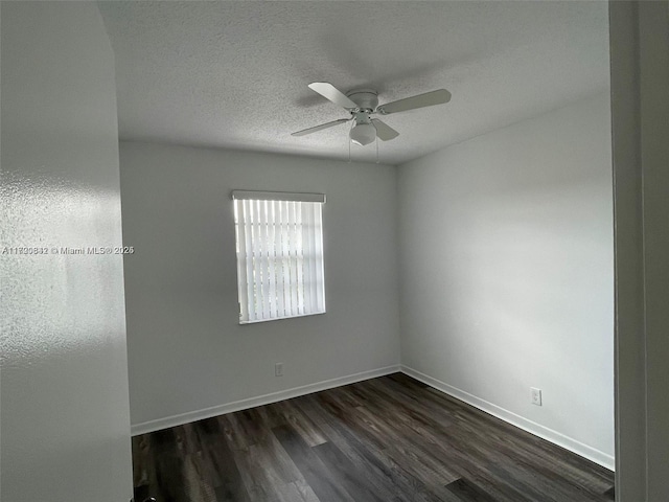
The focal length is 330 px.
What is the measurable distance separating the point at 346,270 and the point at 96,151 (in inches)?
118

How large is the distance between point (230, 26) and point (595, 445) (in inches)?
132

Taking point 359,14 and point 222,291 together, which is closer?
point 359,14

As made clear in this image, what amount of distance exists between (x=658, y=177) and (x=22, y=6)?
2.75 ft

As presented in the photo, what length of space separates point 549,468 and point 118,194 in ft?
9.79

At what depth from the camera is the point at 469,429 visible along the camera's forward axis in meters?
2.70

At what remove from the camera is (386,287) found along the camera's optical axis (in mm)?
3971

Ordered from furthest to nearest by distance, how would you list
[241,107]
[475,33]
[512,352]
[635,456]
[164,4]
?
[512,352] > [241,107] > [475,33] > [164,4] > [635,456]

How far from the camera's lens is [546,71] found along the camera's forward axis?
1846mm

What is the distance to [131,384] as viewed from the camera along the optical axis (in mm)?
2777

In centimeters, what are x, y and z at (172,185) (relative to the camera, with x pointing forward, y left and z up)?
(291, 144, 58)

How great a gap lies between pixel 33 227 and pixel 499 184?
10.0ft

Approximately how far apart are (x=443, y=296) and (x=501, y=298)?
64 centimetres

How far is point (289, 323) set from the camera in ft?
11.1

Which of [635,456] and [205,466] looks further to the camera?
[205,466]

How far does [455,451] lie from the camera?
7.93 feet

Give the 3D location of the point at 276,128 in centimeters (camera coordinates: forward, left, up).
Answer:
(258, 46, 97)

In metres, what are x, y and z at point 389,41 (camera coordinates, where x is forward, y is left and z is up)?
(1.53, -0.26, 0.99)

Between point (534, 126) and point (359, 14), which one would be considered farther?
point (534, 126)

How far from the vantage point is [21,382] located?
42 centimetres

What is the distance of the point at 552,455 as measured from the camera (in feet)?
7.68

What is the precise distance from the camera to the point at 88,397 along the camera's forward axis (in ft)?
2.31

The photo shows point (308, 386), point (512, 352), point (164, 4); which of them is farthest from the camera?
point (308, 386)
